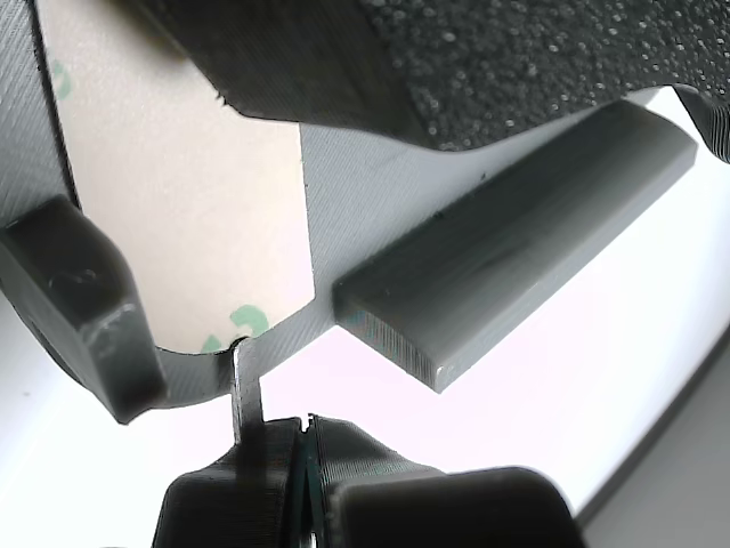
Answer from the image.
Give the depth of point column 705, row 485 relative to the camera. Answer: About 0.709 m.
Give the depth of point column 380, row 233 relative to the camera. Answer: About 0.121 m.
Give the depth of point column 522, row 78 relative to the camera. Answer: About 0.060 m.
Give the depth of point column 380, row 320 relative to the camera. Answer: About 0.114 m.
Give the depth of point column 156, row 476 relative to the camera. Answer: About 0.194 m.
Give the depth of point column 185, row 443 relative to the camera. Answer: About 0.197 m.
